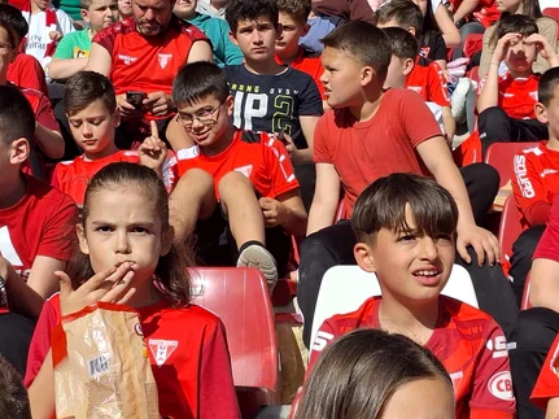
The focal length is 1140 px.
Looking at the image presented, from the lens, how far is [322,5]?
26.6 feet

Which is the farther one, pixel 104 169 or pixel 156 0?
pixel 156 0

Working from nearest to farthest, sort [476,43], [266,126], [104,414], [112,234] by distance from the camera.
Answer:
[104,414] → [112,234] → [266,126] → [476,43]

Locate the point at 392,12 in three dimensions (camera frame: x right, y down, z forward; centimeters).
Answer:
(71, -124, 713)

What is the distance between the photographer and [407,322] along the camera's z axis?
3.01 metres

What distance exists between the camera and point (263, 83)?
220 inches

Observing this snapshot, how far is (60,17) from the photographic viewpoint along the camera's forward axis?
8.54 metres

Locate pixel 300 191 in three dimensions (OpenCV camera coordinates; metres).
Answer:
(0.09, -0.08, 5.03)

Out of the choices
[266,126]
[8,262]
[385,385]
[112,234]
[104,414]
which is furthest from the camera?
[266,126]

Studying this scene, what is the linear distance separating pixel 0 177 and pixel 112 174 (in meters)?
0.88

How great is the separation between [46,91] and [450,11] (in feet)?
15.4

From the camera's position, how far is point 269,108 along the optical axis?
5.55 metres

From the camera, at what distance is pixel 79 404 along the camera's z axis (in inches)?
100

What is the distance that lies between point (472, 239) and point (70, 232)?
137 centimetres

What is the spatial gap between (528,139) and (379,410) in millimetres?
4388

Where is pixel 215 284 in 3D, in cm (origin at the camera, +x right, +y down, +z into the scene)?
(-21, 25, 381)

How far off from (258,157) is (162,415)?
2054 mm

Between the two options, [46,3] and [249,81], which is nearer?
[249,81]

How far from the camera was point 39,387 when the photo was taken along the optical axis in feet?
9.34

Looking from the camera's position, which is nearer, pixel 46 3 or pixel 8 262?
pixel 8 262

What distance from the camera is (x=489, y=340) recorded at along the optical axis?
2.93 m

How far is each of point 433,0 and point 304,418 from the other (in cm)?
697

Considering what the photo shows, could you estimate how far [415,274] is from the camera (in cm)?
296
